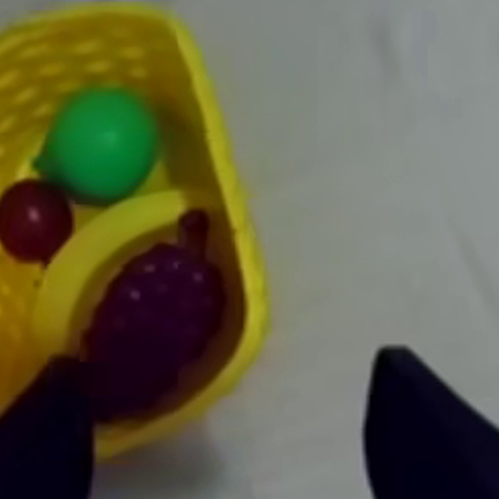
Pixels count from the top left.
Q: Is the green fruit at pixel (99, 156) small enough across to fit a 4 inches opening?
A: yes
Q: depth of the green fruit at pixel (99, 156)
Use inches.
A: Its depth is about 17.8 inches.
